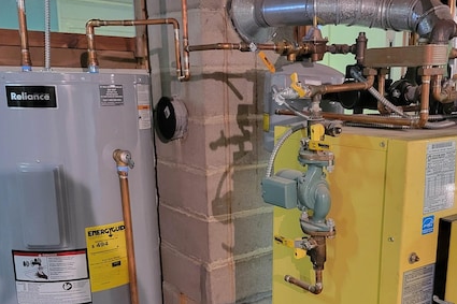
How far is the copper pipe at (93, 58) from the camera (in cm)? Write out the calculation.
Edges: (87, 54), (188, 52)
True span: about 31.7 cm
Span in the image = sqrt((188 - 87)^2 + (54 - 52)^2) = 101 px
Focal length: about 500 px
Distance from the camera = focal length * true span / span in the image = 500 * 31.7 / 101 = 156.9 cm
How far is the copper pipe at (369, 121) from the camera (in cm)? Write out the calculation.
Edges: (322, 116), (416, 122)
True span: about 20.7 cm
Span in the image = sqrt((416 - 322)^2 + (122 - 116)^2) = 94 px
Distance from the camera = focal length * true span / span in the image = 500 * 20.7 / 94 = 110.1 cm
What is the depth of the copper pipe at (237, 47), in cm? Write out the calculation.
Edges: (186, 47), (277, 47)
True span: about 25.9 cm
Span in the image = 277 - 186 = 91 px
Distance from the camera = focal length * true span / span in the image = 500 * 25.9 / 91 = 142.3 cm
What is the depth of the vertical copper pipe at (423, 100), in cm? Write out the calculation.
Edges: (426, 74), (423, 127)
True span: about 10.7 cm
Span in the image = sqrt((426 - 423)^2 + (127 - 74)^2) = 53 px
Distance from the camera = focal length * true span / span in the image = 500 * 10.7 / 53 = 100.9 cm
